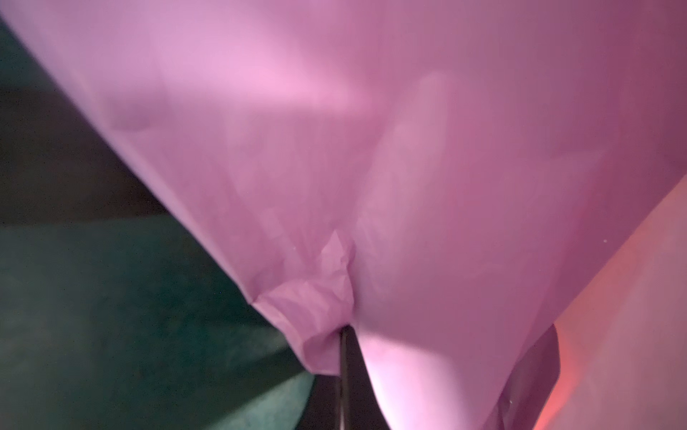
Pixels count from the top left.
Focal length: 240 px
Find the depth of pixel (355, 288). Pixel (355, 288) sits about 94 millimeters away.
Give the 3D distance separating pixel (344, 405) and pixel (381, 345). The distance is about 47 millimeters.
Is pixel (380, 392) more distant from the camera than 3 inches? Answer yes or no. yes
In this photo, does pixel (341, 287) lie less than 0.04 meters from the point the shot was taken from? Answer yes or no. no
